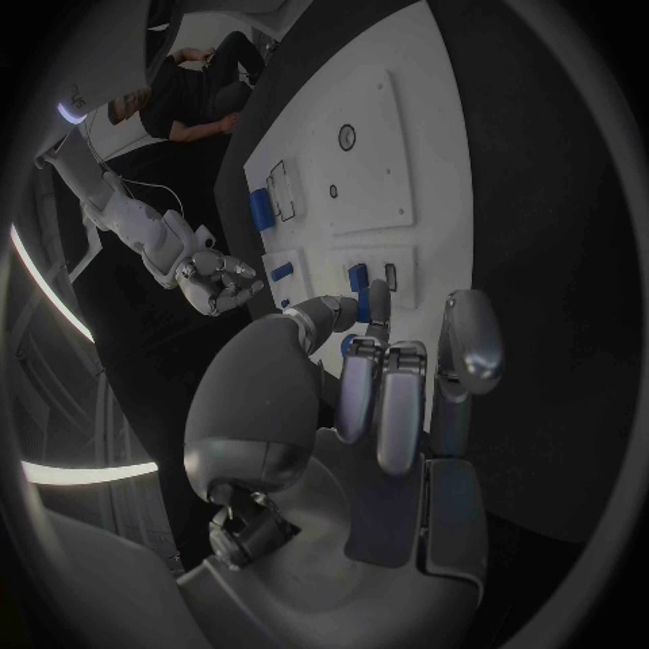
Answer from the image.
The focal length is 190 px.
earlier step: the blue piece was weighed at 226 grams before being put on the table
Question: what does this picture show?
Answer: a fisheye view of a robot hand over a white table with pale boards and blue pieces, with another robot hand and a person further back.

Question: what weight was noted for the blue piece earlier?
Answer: 226 grams

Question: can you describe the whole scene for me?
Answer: a robotic hand with metallic grey fingers is reaching toward a white table that has pale boards and several blue pieces on it. another robot hand and arm are off to the left, and a person in dark clothes is in the background near the top. the view is a round fisheye one with dark edges, and there are bright curved light strips on the left.

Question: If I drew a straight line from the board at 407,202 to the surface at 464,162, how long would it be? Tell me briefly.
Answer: Close to 5.4 centimetres.

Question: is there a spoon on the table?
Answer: no, there's no spoon in view.

